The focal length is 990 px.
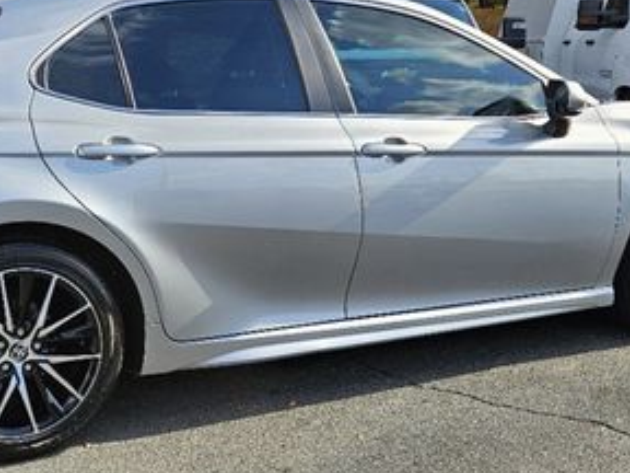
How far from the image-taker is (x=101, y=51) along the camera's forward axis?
3485mm

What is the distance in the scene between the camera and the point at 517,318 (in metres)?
4.38

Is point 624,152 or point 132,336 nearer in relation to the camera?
point 132,336

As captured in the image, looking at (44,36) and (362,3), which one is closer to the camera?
(44,36)

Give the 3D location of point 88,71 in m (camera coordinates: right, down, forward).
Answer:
(-0.80, -0.59, 3.44)

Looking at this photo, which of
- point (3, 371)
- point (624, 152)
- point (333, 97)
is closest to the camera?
point (3, 371)

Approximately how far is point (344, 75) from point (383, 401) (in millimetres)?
1290

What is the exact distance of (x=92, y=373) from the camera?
11.3 feet

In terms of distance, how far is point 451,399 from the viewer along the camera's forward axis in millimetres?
4026

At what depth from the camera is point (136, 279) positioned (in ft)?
11.3

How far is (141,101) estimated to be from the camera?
11.5 feet

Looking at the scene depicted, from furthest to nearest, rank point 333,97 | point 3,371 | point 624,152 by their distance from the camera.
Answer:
point 624,152
point 333,97
point 3,371

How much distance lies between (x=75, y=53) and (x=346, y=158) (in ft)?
3.57

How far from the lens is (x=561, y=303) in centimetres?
451

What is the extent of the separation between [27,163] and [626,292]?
9.36 feet

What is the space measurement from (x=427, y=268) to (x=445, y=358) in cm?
60

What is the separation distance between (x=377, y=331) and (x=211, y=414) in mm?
737

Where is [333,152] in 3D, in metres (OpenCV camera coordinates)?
(0.06, -0.32, 3.77)

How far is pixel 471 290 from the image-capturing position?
13.9ft

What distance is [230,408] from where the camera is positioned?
12.8 ft

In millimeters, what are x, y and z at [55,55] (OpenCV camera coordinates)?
(-910, -635, 3397)

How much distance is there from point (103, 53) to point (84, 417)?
129 cm
